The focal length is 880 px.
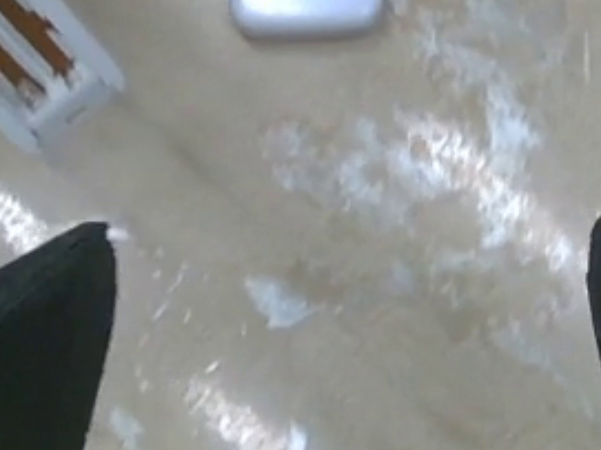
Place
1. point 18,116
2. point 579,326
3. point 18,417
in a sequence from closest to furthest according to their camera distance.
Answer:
1. point 18,417
2. point 18,116
3. point 579,326

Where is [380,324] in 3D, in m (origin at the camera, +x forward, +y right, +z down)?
(0.308, 0.028, 0.034)

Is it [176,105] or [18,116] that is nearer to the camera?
[18,116]

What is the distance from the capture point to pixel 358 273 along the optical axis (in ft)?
1.015

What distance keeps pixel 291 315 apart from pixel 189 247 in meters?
0.044

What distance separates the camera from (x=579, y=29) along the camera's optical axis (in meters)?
0.304

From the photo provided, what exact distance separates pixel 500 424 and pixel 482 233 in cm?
6.5

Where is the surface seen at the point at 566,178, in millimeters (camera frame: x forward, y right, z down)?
(303, 94, -16)

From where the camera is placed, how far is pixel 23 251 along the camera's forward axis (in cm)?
32.1

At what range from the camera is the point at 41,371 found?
0.119 metres

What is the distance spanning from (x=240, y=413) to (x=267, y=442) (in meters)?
0.013

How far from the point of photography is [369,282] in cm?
30.9

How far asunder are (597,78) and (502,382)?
0.368 ft

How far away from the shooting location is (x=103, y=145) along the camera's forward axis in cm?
31.9

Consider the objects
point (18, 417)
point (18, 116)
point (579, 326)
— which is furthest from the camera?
point (579, 326)

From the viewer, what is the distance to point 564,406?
302mm

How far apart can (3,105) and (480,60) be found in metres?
0.163

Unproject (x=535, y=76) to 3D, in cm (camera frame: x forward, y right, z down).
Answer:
(30.5, 8.4, -5.3)

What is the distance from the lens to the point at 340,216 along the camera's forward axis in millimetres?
310

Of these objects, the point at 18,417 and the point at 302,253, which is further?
the point at 302,253

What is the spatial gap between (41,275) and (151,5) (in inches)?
8.62

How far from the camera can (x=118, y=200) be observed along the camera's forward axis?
0.318 meters
